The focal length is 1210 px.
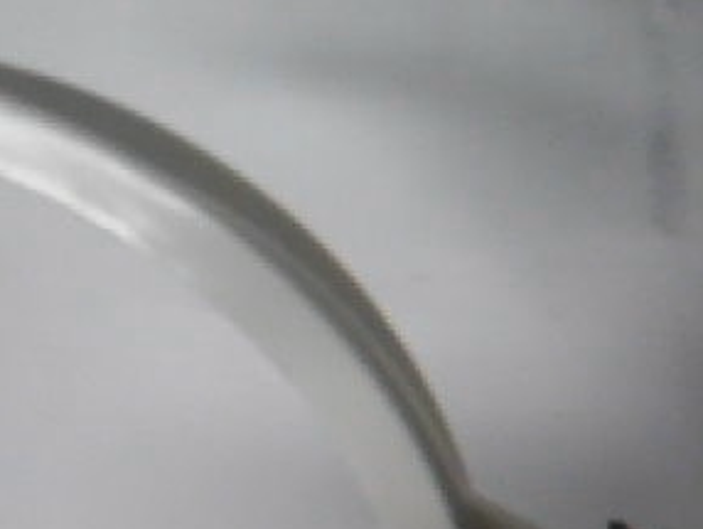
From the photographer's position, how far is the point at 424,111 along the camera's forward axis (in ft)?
0.65

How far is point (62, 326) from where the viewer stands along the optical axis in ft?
0.70

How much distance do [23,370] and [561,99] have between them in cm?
10.3

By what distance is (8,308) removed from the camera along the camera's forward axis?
8.47 inches

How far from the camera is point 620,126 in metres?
0.19

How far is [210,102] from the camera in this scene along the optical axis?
205 mm

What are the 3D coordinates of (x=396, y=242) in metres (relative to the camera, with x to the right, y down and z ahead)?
(0.008, -0.004, 0.203)

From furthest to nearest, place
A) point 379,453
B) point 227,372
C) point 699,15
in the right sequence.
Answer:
point 227,372
point 699,15
point 379,453

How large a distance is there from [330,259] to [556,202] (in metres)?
0.09

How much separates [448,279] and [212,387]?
4.5cm

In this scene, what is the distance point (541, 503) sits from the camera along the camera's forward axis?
0.20 metres

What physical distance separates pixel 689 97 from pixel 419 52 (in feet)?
0.15

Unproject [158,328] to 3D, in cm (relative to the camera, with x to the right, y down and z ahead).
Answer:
(-3.2, 1.1, 21.1)

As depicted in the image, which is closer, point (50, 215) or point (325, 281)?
point (325, 281)

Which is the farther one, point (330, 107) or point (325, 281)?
point (330, 107)

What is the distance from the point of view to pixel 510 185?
7.82 inches

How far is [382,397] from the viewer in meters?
0.10

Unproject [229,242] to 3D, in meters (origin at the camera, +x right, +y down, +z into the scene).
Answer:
(-0.010, -0.002, 0.102)

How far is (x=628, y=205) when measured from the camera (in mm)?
196

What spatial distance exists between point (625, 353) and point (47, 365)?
9.9 centimetres

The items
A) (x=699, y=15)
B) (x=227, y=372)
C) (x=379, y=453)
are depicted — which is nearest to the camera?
(x=379, y=453)

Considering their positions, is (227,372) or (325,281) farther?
(227,372)
